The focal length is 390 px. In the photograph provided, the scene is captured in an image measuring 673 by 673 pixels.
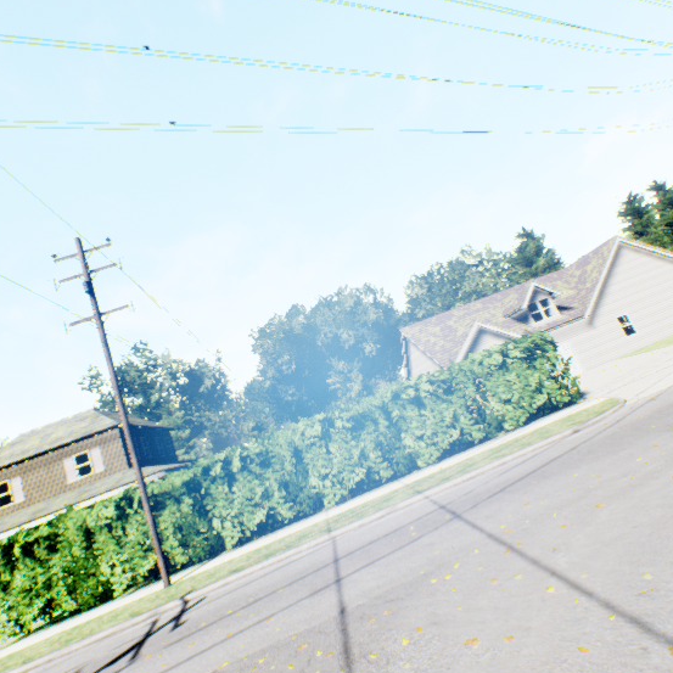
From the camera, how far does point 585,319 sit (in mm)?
27176

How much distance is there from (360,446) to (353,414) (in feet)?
3.93

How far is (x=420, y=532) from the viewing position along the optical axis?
8.02m

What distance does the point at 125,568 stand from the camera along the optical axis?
41.6 ft

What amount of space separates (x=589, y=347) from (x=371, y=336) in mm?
47303

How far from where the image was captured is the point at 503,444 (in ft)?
42.1

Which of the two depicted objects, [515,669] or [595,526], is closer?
[515,669]

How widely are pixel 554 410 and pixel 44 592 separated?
1932 cm

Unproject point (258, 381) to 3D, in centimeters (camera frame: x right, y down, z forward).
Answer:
(-1384, 814, 6829)

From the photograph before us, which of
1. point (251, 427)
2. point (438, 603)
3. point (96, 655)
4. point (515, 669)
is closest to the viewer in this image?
point (515, 669)

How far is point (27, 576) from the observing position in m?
12.2

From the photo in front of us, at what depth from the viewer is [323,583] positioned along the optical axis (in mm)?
7288

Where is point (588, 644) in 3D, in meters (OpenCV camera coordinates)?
(2.24, 2.76, 3.52)

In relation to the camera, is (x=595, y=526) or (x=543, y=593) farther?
(x=595, y=526)

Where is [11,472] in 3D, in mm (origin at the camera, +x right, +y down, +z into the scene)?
(-20858, 8808, 24266)

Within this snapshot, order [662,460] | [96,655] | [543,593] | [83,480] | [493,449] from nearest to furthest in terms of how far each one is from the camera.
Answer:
[543,593] < [662,460] < [96,655] < [493,449] < [83,480]

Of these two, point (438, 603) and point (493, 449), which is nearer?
point (438, 603)

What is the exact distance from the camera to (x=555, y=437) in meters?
11.3

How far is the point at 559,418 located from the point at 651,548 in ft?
32.7

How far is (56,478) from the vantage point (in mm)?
24368

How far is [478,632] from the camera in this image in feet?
13.9

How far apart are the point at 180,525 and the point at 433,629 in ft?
36.6

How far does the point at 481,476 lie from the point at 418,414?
14.1 ft
